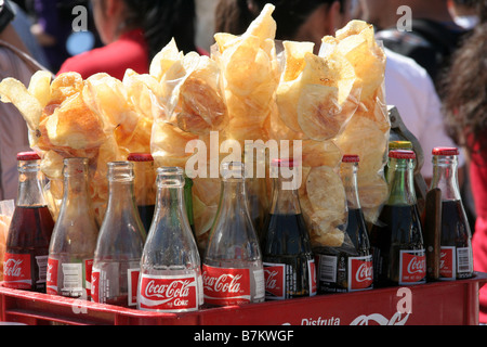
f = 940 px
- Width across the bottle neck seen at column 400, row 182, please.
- 0.030 m
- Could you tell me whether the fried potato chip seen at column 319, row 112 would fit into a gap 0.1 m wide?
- Yes
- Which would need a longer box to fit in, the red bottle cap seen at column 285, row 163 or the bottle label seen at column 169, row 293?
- The bottle label
